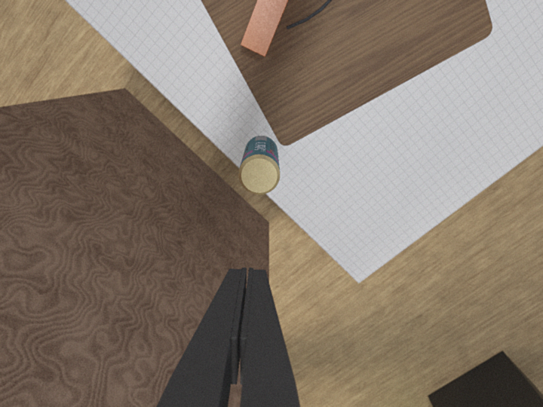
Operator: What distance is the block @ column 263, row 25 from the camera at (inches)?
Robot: 17.7 inches
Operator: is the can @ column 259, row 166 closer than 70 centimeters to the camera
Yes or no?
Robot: yes
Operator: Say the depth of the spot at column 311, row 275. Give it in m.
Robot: 1.418 meters
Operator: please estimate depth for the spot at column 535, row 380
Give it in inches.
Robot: 64.9 inches
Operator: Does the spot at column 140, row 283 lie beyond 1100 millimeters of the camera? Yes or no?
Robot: no
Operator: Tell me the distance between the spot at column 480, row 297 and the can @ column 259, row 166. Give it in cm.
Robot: 145.0 centimeters
